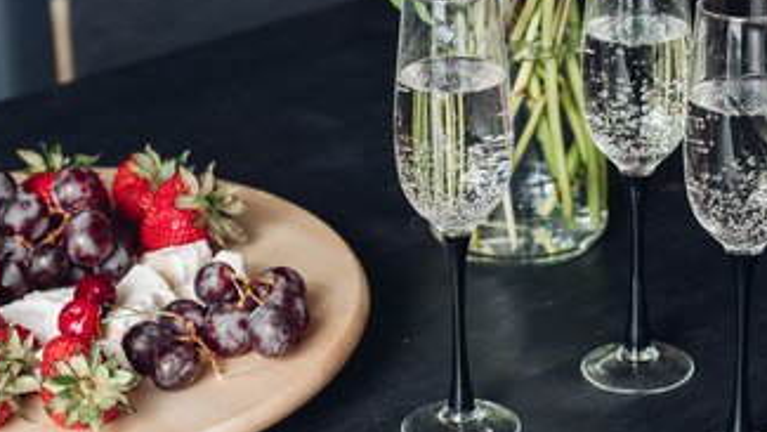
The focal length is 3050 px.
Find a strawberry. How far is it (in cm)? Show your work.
Location: (192, 213)
Opposite edges: (140, 227), (244, 201)
Size in the image = sqrt((244 - 140)**2 + (227 - 201)**2) = 107 px
Physical size ~ 5.5 cm
Distance from the camera = focal length * physical size / size in the image = 3050 * 5.5 / 107 = 156.8 cm
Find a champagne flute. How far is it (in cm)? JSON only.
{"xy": [746, 190], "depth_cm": 134.9}
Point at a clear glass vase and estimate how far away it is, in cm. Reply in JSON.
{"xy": [548, 126], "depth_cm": 161.3}
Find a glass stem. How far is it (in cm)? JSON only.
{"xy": [742, 350], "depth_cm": 137.4}
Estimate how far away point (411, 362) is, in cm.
150.9
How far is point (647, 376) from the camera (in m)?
1.484
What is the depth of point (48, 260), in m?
1.518
